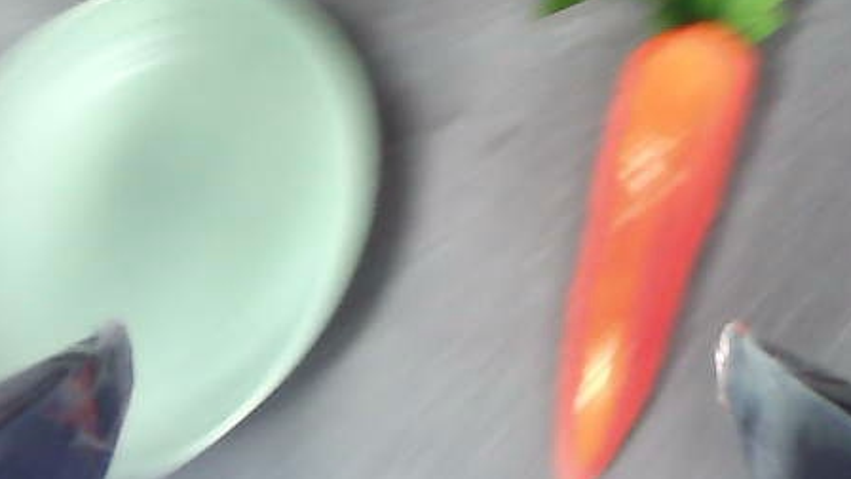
### How much more must the gripper move forward for its fingers to be level with the plate seen at 133,208 in cm?
20.8 centimetres

### What's the remaining forward stroke to the carrot seen at 654,215 in cm?
12.1 centimetres

### Is the gripper more to the left than the carrot seen at 654,215 is? Yes or no?
yes

### The plate seen at 133,208 - right of the hand or not? Yes or no?
no

